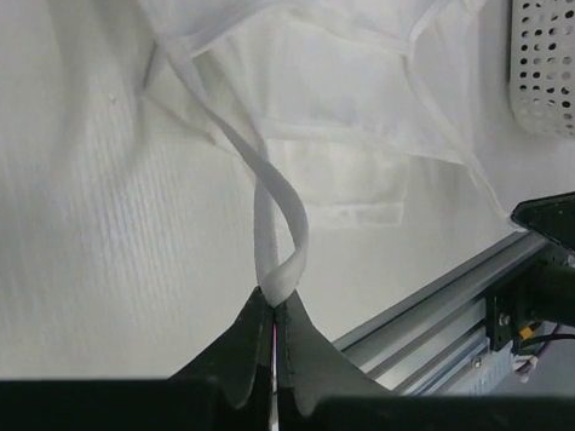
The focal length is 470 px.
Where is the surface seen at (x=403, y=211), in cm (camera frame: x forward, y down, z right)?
(35.0, -0.3, 8.5)

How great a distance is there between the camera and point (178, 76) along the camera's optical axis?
0.211 metres

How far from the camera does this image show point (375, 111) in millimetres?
307

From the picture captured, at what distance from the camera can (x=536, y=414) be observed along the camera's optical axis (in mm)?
32

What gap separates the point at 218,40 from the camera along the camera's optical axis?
0.222 m

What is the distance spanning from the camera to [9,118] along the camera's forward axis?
6.55 inches

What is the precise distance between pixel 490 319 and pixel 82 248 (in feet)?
1.336

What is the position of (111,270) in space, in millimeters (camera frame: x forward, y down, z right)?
(200, 24, -76)

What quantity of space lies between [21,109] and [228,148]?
0.094 m

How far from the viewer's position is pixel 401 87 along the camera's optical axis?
320mm

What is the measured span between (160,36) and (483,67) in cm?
30.3

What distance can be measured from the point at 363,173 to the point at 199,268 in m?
0.132

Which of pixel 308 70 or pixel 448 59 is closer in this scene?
pixel 308 70

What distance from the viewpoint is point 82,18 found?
7.09 inches

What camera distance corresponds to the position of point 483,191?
439mm

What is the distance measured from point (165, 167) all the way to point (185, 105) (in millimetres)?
30

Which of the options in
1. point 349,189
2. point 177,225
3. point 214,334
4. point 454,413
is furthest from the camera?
point 349,189

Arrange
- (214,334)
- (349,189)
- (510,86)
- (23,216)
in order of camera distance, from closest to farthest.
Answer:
(23,216) < (214,334) < (349,189) < (510,86)

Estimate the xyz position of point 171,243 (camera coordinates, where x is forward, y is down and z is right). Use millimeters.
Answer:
(219, 13, -54)

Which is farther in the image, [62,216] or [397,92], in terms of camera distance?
[397,92]

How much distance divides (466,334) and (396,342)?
0.121m

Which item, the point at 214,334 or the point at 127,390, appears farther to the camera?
the point at 214,334

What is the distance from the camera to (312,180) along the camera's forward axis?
10.95 inches
